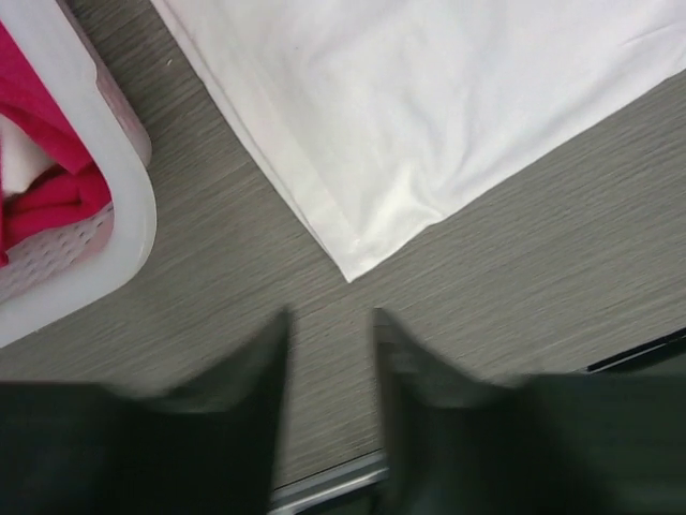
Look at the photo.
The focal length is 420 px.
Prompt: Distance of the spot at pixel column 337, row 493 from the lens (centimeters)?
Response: I'd estimate 33.9 cm.

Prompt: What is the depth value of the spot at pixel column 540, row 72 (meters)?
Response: It's roughly 0.216 m from the lens.

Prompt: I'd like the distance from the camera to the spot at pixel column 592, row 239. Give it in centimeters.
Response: Roughly 25.5 cm.

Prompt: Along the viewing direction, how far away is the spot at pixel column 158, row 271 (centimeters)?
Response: 26.5 cm.

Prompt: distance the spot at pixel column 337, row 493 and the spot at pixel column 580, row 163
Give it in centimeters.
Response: Estimated: 29.9 cm.

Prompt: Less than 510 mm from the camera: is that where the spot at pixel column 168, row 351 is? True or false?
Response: true

